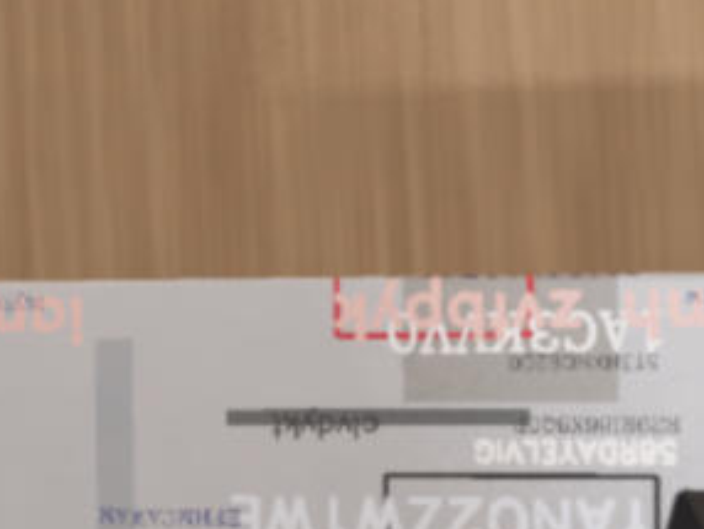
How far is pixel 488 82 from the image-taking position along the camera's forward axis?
0.168 m

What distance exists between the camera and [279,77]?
16.9 centimetres

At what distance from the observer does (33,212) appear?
0.558 feet

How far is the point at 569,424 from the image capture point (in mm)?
147

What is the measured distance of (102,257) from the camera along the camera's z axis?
17.0cm
